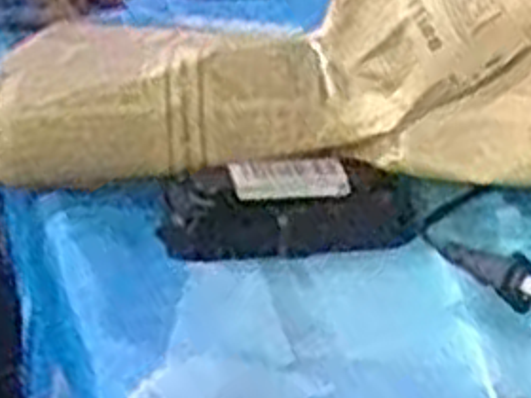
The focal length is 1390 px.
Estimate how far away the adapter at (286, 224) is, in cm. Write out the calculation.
Endpoints: (158, 224), (414, 210)
True size ≈ 11.1 cm
Size in pixels = sqrt((414 - 158)^2 + (224 - 210)^2) = 256 px
Depth = focal length * true size / size in pixels = 1390 * 11.1 / 256 = 60.3 cm
